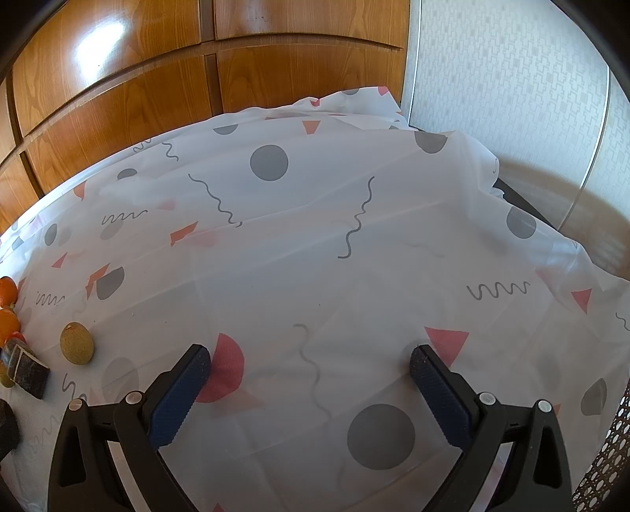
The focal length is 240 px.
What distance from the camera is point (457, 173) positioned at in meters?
0.165

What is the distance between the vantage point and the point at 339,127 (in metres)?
0.266

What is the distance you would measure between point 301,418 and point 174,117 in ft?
1.404

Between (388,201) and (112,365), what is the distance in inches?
8.90

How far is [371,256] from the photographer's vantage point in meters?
0.149

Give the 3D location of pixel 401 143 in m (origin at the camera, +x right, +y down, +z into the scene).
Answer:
(0.075, -0.107, 0.165)

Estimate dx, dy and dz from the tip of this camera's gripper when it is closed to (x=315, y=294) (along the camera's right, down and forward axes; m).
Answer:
(0.002, -0.026, 0.004)

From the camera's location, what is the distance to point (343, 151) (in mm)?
173

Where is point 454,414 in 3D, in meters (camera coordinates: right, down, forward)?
(0.050, 0.048, 0.062)

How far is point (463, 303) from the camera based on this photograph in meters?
0.128

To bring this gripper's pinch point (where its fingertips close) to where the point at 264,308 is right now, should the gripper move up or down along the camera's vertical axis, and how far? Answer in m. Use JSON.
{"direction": "up", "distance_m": 0.019}

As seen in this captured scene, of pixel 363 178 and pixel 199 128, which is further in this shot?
pixel 199 128

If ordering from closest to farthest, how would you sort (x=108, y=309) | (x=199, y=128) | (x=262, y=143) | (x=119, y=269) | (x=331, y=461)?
1. (x=331, y=461)
2. (x=108, y=309)
3. (x=119, y=269)
4. (x=262, y=143)
5. (x=199, y=128)

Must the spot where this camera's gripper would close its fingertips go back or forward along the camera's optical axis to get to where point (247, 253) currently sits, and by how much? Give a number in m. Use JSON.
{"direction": "forward", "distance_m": 0.024}

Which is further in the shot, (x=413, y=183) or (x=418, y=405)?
(x=413, y=183)

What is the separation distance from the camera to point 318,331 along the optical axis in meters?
0.119

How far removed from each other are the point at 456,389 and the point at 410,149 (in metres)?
0.177

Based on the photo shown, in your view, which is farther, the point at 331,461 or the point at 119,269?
the point at 119,269

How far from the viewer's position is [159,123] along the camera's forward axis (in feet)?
0.913

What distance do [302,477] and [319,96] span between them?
1.623 feet

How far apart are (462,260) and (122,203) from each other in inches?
13.00

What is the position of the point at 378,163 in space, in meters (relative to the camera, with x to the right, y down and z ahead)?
(0.056, -0.090, 0.174)

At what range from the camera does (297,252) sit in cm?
15.2

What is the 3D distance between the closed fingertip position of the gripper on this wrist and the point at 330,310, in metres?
0.021

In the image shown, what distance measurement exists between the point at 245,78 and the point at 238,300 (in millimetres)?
372

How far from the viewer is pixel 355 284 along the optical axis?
137mm

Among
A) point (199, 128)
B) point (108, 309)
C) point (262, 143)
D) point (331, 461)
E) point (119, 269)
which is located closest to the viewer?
point (331, 461)
